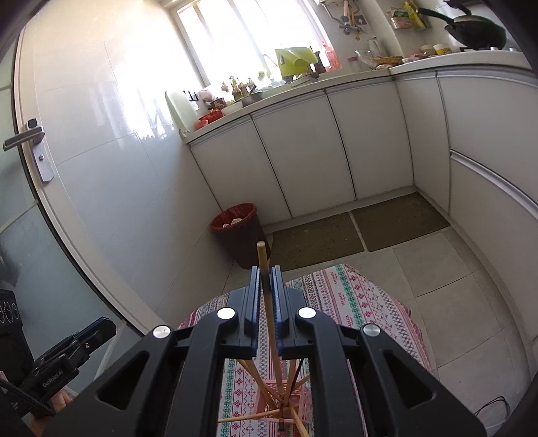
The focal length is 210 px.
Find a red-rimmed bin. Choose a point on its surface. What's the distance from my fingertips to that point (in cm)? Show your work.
Where the fingertips would meet: at (267, 279), depth ≈ 12.9 cm
Red-rimmed bin: at (239, 237), depth ≈ 103.2 cm
Forward = object depth − fingertip depth = 103.2 − 12.9 = 90.3 cm
Right of the fingertips ≈ -12.8 cm
Down from the fingertips ≈ 4.1 cm
Distance = √(forward² + right² + down²) = √(90.3² + (-12.8)² + 4.1²) = 91.3 cm
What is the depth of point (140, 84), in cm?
73.8
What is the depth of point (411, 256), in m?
0.74
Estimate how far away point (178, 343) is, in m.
0.07
